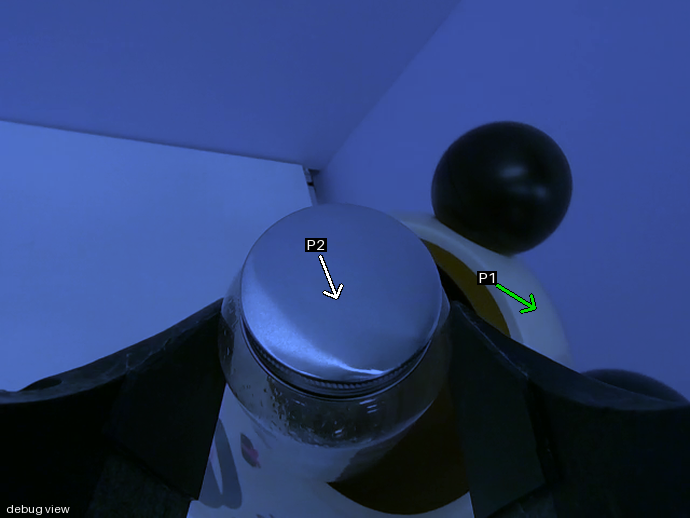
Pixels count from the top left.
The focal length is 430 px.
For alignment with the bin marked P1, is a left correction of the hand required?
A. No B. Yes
A. No
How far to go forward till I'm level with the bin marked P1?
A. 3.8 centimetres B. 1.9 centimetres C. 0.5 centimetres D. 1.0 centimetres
A. 3.8 centimetres
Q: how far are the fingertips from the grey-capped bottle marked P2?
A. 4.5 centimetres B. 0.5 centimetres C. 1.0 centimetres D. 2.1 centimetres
A. 4.5 centimetres
